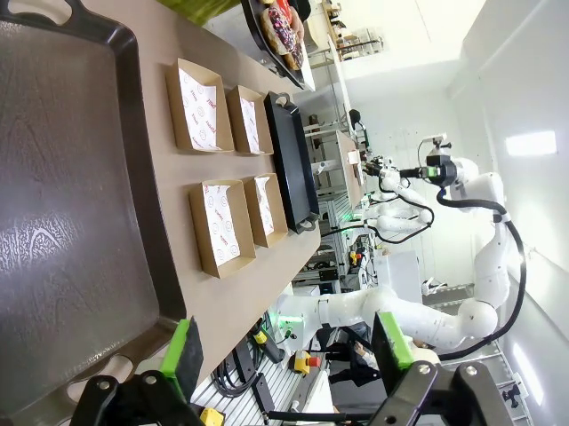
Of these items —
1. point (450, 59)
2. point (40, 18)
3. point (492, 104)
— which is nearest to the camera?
point (40, 18)

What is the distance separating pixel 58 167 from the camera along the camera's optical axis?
0.25m

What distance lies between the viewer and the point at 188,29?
497 mm

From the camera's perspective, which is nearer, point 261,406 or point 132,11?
point 132,11

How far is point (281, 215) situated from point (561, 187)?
8.996 feet

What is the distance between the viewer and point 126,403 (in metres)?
0.08

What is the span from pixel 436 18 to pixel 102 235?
4566 mm

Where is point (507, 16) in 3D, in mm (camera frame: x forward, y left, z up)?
(2160, -2199, 1984)

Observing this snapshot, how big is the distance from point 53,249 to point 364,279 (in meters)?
2.70

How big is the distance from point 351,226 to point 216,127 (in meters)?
2.16

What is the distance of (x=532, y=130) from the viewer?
2364 mm

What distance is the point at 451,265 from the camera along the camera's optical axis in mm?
3719

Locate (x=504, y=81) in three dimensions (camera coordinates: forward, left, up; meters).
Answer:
(2.663, -2.366, 1.464)

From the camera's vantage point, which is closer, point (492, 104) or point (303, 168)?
point (303, 168)

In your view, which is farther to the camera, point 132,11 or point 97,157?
point 132,11

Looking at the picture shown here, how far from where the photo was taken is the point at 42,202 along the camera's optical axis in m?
0.23

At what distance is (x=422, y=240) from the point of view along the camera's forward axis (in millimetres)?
3712

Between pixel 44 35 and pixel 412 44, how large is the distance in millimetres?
4380

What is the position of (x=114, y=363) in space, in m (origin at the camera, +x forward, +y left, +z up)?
(0.271, 0.171, -0.148)

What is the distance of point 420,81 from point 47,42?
4.47 metres

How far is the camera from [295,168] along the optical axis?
0.95m

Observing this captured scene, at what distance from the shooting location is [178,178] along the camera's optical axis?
1.435ft

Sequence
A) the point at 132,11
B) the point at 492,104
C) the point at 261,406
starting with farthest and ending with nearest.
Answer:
1. the point at 492,104
2. the point at 261,406
3. the point at 132,11
